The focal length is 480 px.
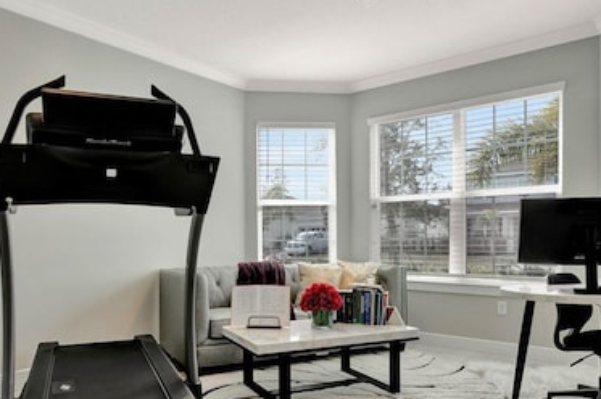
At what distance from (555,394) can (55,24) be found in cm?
410

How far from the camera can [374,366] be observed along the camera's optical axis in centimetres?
368

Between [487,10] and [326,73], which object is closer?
[487,10]

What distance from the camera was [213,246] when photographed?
180 inches

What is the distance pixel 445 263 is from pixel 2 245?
387cm

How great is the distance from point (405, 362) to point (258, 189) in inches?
89.7

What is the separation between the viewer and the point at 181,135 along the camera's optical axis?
6.91 ft

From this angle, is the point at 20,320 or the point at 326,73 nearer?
the point at 20,320

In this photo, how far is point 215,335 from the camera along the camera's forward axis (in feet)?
11.4

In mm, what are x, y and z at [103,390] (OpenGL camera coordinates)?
(-949, -920, -2168)

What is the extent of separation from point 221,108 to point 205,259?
153 cm

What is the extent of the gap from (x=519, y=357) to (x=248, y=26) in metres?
3.00

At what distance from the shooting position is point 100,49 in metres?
3.77

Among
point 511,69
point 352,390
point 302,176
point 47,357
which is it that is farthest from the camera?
point 302,176

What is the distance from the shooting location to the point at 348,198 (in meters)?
5.34

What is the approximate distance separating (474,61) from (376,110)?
1.03m

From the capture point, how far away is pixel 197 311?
3.39m

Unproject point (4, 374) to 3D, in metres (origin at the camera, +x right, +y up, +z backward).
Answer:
(-1.30, -0.77, -1.94)

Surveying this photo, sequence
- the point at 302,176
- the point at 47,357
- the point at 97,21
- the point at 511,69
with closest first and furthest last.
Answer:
1. the point at 47,357
2. the point at 97,21
3. the point at 511,69
4. the point at 302,176

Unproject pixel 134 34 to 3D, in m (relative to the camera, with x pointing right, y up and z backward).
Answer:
(-1.36, 1.33, -3.89)

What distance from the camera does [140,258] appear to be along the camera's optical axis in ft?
12.9

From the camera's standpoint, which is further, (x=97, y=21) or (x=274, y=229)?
(x=274, y=229)

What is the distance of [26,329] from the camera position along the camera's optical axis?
313 centimetres
